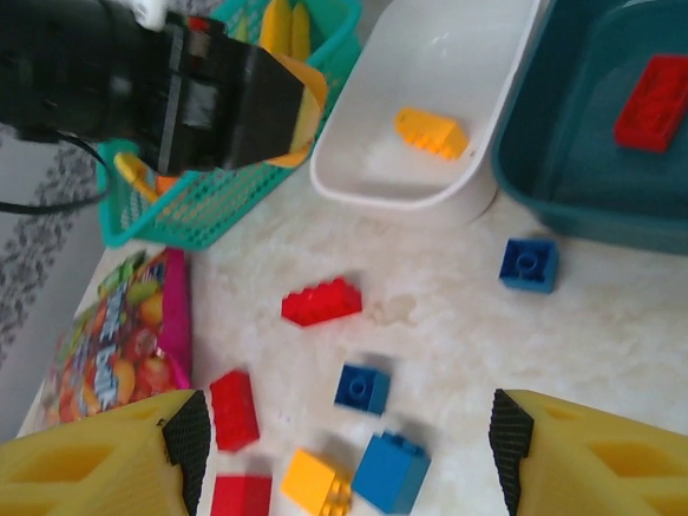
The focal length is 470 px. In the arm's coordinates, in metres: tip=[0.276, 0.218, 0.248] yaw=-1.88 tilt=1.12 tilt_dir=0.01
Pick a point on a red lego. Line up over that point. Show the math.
Red lego: at (659, 99)
Going straight down, the gripper lands at: (575, 489)
Gap right in the image ≈ 0.116 m
Gap up in the image ≈ 0.227 m
Image right, in the arm's axes = (cos(yaw), sin(yaw)) = (cos(-1.88), sin(-1.88)) = (-0.304, -0.953)
Image up, in the arm's axes = (-sin(yaw), cos(yaw)) = (0.953, -0.304)
Move = gap right · image right + gap up · image up = 0.116 · (-0.304, -0.953) + 0.227 · (0.953, -0.304) = (0.181, -0.180) m
Target = tip + move = (0.276, 0.218) + (0.181, -0.180) = (0.457, 0.038) m
Distance to move = √(0.181² + (-0.180)²) = 0.255 m
Lined up before moving (within 0.02 m)? 0.255 ≥ 0.02, so no
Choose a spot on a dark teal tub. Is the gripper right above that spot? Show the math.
Dark teal tub: at (538, 174)
Going straight down, the gripper lands at: (575, 489)
Gap right in the image ≈ 0.029 m (measured parallel to the ground, though from here the point appears left of the landing spot)
Gap up in the image ≈ 0.211 m
Image right, in the arm's axes = (cos(yaw), sin(yaw)) = (cos(-1.88), sin(-1.88)) = (-0.304, -0.953)
Image up, in the arm's axes = (-sin(yaw), cos(yaw)) = (0.953, -0.304)
Move = gap right · image right + gap up · image up = 0.029 · (-0.304, -0.953) + 0.211 · (0.953, -0.304) = (0.192, -0.092) m
Target = tip + move = (0.276, 0.218) + (0.192, -0.092) = (0.468, 0.126) m
Distance to move = √(0.192² + (-0.092)²) = 0.213 m
Lined up (within 0.02 m)? 0.213 ≥ 0.02, so no
